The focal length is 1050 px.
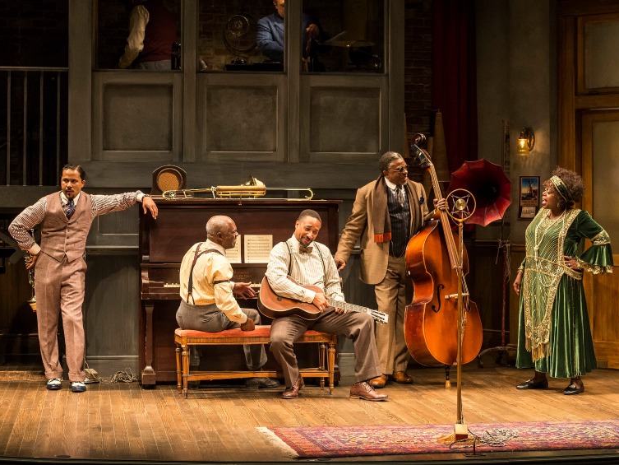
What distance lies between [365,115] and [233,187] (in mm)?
1266

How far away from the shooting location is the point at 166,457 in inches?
204

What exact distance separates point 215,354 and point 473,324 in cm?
189

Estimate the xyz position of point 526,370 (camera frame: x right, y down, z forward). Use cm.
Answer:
(175, 111, 844)

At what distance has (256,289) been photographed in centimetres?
739

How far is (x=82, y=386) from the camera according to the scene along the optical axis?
7.27 meters

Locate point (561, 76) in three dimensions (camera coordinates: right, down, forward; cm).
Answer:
(212, -130, 878)

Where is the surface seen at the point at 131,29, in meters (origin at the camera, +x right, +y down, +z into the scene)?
(-1.36, -1.56, 8.02)

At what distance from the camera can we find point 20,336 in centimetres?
894

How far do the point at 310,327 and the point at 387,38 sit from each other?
2.50m

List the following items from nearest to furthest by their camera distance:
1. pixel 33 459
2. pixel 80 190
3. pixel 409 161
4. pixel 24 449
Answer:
1. pixel 33 459
2. pixel 24 449
3. pixel 80 190
4. pixel 409 161

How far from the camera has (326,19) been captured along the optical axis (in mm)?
8922

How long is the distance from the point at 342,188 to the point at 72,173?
6.69 ft

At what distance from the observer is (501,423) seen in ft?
19.9

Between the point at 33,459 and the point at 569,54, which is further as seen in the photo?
the point at 569,54

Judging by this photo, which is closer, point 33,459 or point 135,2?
point 33,459

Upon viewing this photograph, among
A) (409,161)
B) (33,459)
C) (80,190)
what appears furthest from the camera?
(409,161)

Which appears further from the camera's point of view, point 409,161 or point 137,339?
point 409,161

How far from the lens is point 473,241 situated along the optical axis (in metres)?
9.83

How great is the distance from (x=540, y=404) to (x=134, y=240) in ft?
10.5

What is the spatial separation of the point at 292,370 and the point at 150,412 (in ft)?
3.46

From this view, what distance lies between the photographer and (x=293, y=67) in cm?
802

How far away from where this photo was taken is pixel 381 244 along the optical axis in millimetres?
7628
